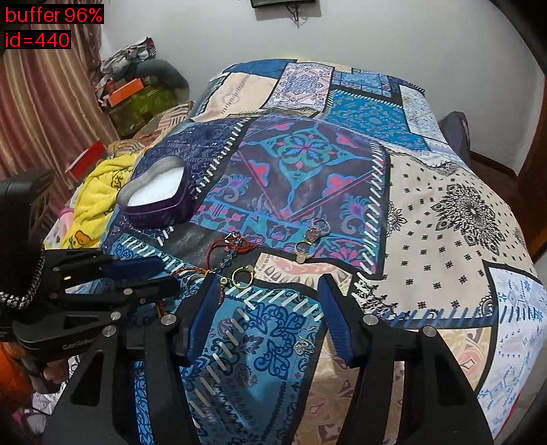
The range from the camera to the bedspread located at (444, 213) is 15 centimetres.
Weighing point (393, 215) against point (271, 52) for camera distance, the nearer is point (393, 215).
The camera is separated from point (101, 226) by 38 centimetres.
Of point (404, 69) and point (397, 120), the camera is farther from point (404, 69).
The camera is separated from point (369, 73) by 53 centimetres.
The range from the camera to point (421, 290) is 12 centimetres.
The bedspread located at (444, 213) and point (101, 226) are 61 centimetres apart.
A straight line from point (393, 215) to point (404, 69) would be 138 centimetres long.
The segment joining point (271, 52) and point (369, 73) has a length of 87 centimetres.
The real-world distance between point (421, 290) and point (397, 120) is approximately 50 centimetres.
